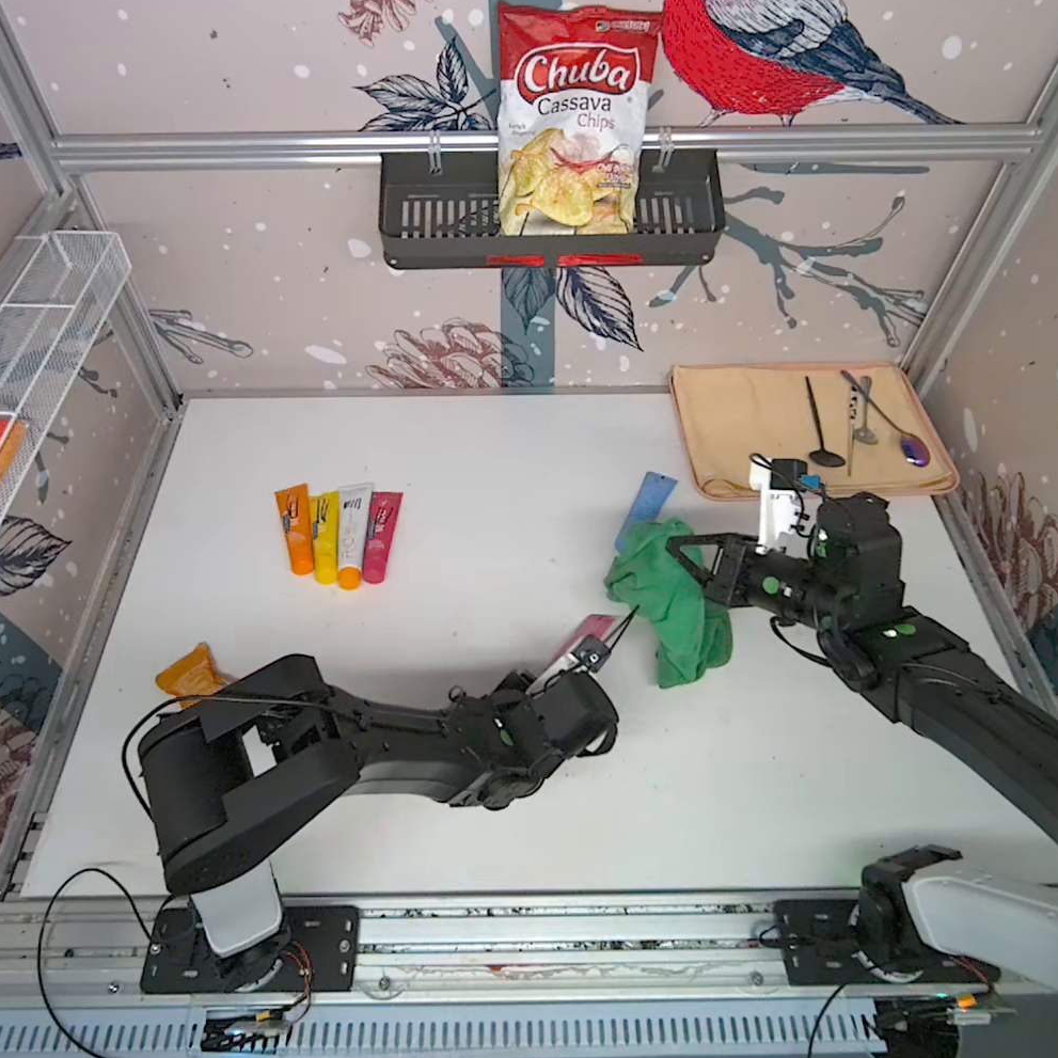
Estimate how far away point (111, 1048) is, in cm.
70.4
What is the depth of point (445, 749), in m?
0.59
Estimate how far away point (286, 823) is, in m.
0.45
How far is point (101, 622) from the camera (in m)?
1.04
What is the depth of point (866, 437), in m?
1.15
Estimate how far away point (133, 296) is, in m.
1.12
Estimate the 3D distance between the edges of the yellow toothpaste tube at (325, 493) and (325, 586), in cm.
14.5
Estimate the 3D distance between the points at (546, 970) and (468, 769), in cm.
29.7
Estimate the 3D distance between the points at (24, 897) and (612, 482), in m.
0.84
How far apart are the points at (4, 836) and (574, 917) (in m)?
0.64
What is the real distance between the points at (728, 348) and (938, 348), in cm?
30.9
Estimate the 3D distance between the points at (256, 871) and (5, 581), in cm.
59.7
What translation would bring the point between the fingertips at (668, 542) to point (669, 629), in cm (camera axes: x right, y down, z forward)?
0.1, 9.1, 0.0
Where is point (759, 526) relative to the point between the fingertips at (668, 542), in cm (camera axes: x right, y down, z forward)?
6.9, -2.4, -8.0
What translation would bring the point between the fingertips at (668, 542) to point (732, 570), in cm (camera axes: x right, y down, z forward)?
3.7, 1.5, -10.1
